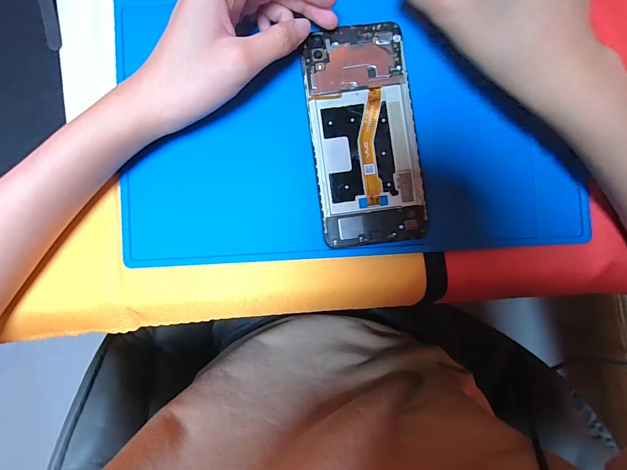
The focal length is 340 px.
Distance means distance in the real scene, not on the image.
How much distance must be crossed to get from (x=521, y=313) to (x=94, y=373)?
43.90 inches

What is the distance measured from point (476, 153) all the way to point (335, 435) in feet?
0.793

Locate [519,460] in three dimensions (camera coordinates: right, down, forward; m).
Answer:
(0.160, 0.175, 0.282)

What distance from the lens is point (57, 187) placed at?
191 millimetres

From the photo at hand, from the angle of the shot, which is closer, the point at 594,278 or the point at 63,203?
the point at 63,203

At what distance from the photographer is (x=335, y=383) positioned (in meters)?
0.379

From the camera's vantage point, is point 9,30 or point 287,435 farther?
point 287,435

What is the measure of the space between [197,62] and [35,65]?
0.150m

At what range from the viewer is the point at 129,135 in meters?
0.194

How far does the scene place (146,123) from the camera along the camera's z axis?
19.4 cm

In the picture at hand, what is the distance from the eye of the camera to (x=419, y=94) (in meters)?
0.247

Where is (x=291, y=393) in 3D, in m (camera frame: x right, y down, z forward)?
(-0.024, 0.162, 0.356)

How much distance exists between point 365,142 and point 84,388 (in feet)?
1.418

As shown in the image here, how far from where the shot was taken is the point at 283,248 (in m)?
0.246

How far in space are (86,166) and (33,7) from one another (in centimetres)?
14.8

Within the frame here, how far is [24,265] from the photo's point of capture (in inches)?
8.41

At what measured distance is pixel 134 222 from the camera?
0.235 meters

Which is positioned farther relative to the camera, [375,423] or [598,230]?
[375,423]

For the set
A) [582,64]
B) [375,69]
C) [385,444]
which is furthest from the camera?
[385,444]

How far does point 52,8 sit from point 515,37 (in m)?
0.306

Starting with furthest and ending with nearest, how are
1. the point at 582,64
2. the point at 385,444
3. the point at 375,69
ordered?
1. the point at 385,444
2. the point at 375,69
3. the point at 582,64

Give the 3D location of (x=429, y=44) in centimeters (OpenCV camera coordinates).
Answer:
(8.2, -13.6, 24.6)

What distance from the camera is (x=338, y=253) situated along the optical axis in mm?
241
